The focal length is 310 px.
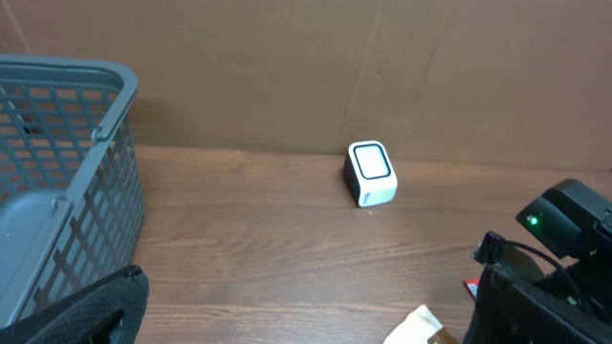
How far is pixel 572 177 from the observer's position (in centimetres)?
84.7

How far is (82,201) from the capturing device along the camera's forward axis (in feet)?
1.060

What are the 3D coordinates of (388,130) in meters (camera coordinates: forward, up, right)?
(0.745, 0.102, 0.197)

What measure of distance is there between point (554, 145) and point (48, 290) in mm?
1025

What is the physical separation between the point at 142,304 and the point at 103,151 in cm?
30.6

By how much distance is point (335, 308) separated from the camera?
0.517 meters

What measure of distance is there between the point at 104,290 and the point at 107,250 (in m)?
0.389

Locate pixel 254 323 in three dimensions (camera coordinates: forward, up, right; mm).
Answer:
(485, -236, -81)

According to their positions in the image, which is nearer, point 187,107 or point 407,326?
point 407,326

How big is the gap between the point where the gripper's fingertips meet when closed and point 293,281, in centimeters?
47.4

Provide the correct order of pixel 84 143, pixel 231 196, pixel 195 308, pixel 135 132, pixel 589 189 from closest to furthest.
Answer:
pixel 589 189, pixel 195 308, pixel 84 143, pixel 231 196, pixel 135 132

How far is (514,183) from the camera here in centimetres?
80.1

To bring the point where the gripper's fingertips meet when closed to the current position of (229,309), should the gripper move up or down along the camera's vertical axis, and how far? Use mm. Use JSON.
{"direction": "down", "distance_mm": 184}

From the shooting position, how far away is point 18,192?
1.850 ft

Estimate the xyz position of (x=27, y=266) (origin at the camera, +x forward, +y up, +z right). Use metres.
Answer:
(0.235, -0.071, -0.214)

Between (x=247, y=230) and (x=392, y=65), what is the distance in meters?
0.440

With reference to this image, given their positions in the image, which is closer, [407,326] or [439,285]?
[407,326]

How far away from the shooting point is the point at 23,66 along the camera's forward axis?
0.429 metres

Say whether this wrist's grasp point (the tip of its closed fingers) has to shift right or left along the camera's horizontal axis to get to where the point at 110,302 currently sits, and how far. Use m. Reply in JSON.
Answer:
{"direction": "left", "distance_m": 0.047}

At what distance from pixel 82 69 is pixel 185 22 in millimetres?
202

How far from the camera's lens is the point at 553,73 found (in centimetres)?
64.7

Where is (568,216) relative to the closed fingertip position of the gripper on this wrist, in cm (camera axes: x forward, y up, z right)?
(21.0, -0.9, 26.1)

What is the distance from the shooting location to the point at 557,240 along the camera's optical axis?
12.38 inches

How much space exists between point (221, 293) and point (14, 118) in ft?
1.407

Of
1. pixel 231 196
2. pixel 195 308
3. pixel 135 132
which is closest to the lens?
pixel 195 308

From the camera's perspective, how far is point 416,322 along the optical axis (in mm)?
514

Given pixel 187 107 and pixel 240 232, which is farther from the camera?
pixel 187 107
